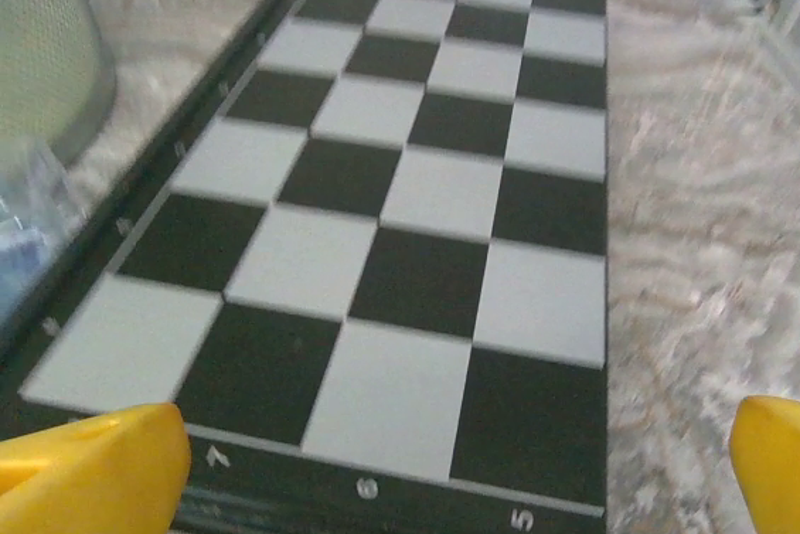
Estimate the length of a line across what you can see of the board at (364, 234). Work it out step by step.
True span: about 17.8 cm
Endpoints: (85, 233), (604, 235)
Span in the image = sqrt((604 - 85)^2 + (235 - 233)^2) = 519 px
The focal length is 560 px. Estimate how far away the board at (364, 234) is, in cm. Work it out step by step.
Distance from the camera = focal length * true span / span in the image = 560 * 17.8 / 519 = 19.2 cm
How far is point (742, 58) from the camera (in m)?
0.35
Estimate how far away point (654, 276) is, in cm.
23.4
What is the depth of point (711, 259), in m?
0.24
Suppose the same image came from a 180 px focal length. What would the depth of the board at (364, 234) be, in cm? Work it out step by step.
Distance from the camera = focal length * true span / span in the image = 180 * 17.8 / 519 = 6.2 cm
